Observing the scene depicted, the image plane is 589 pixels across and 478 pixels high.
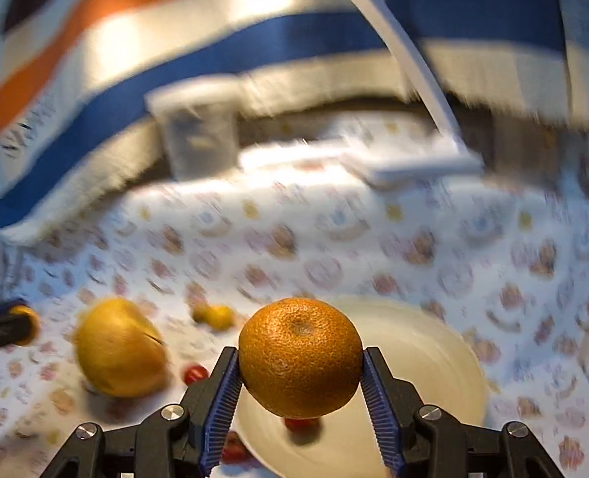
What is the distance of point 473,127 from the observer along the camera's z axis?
12.22 inches

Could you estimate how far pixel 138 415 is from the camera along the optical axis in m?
0.202

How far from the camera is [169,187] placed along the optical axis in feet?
1.045

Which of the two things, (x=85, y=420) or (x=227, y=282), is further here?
(x=227, y=282)

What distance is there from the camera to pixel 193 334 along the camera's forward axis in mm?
303

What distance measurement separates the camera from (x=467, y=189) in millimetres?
235

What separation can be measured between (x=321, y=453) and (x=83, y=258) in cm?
42.4

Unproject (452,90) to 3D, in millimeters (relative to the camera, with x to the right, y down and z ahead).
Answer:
(139, -138, 225)

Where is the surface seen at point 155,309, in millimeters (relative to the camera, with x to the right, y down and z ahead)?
(-176, 85, 349)

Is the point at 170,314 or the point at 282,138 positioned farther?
the point at 282,138

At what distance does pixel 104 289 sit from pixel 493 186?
1.643 ft

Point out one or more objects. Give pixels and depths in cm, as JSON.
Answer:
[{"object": "mandarin", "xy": [300, 356], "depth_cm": 9.6}, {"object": "plate", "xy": [461, 367], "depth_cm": 20.7}]

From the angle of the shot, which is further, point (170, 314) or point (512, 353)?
point (170, 314)

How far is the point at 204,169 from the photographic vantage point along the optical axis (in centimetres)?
31.0

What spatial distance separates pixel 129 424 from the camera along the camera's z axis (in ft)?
0.631

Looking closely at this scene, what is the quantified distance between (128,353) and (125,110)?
254mm

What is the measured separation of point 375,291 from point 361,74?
25.0 centimetres

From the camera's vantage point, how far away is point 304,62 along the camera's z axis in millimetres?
282
